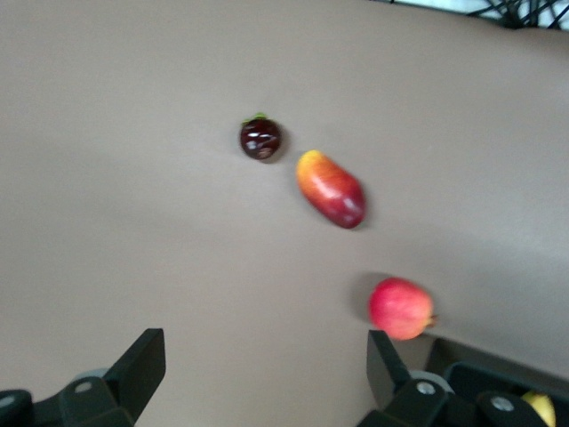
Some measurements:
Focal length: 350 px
Find the distance between the point at (170, 39) and the camera. Use inches. Answer: 21.5 inches.
What is the distance between the camera and the point at (78, 367)? Use inches. Answer: 23.4 inches.
Guess how far the point at (56, 297) is from the lens. Use inches. Answer: 23.6 inches.
Which has more distance from the camera: the point at (228, 383) or the point at (523, 412)? Answer: The point at (228, 383).
